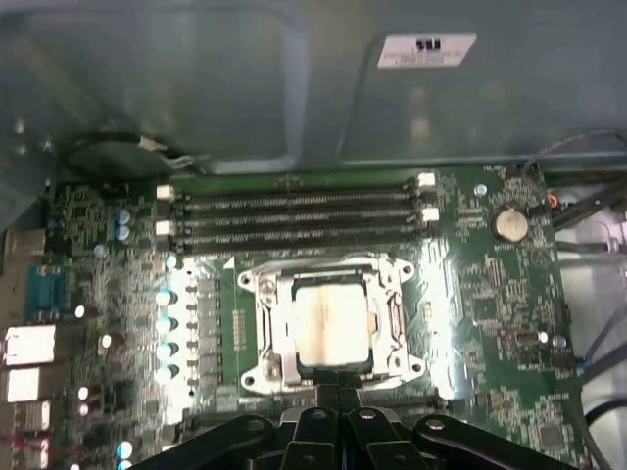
Q1. i need the depth for the spot at pixel [323, 435]
Answer in a sentence.
A1. The spot at pixel [323, 435] sits about 9.7cm away.

Q2. Estimate the distance from the camera to the spot at pixel [151, 336]. Answer in a sentence.
A2. The spot at pixel [151, 336] sits about 21.8cm away.

Q3. quick q: the spot at pixel [427, 173] under 10cm from the cam? Write 1 for yes and 0 for no.
A3. 0

Q4. distance the spot at pixel [40, 310] and the spot at pixel [427, 173]
Tell me briefly.
A4. Somewhere around 22.9cm.

Q5. Can you measure the spot at pixel [229, 248] to the spot at pixel [151, 336]? Answer in a sentence.
A5. It's about 6.6cm.

Q6. How far back from the lens is the spot at pixel [229, 248]? Answer in a sentence.
A6. The depth is 22.8cm.

Q7. Roughly how far is the spot at pixel [190, 266] from the spot at pixel [323, 435] in the actual scene? Tell me briefly.
A7. Looks like 15.1cm.

